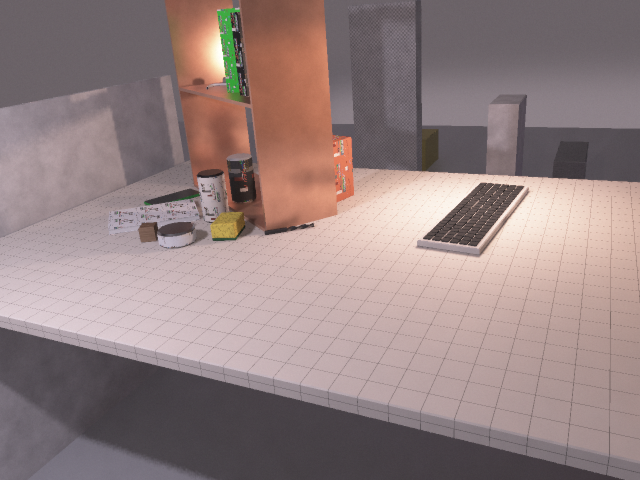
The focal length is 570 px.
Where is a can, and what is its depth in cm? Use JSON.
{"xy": [212, 193], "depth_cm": 138.2}
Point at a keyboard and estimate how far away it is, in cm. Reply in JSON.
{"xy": [474, 218], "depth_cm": 126.8}
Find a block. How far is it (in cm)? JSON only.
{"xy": [148, 232], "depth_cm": 131.6}
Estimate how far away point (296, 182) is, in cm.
132.0
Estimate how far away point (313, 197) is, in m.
1.356
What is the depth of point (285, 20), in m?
1.193
